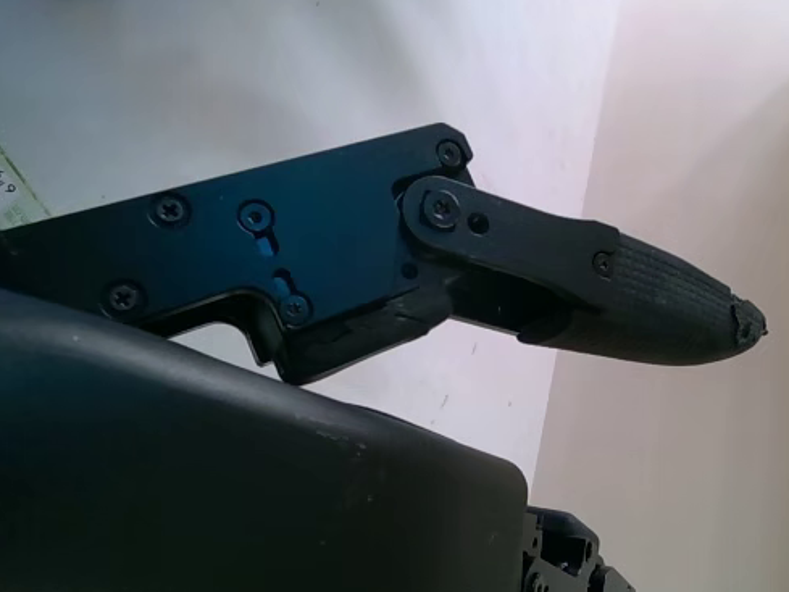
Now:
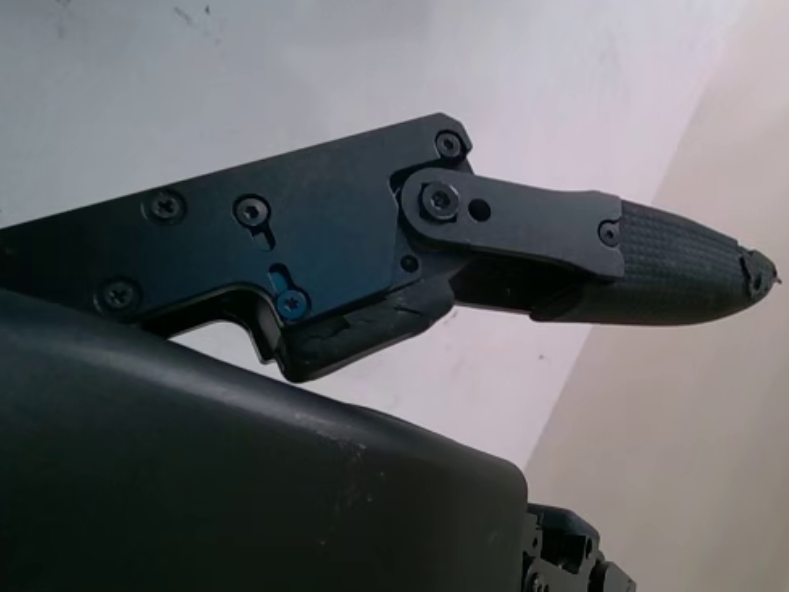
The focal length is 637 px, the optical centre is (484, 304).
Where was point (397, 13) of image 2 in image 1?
hidden
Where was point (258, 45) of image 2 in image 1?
hidden
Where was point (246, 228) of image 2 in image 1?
on the gripper
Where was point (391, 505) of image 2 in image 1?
on the gripper
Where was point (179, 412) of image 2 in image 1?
on the gripper
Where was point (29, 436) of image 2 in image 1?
on the gripper
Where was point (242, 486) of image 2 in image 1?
on the gripper
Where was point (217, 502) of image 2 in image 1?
on the gripper
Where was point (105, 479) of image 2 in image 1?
on the gripper
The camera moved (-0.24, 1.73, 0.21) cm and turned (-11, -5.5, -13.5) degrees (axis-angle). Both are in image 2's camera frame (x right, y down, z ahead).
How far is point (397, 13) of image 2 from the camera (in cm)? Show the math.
In image 1: hidden, so can't triangulate
Depth by eye ~ 24.6 cm
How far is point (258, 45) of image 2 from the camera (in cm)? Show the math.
In image 1: hidden, so can't triangulate
Depth by eye ~ 20.3 cm
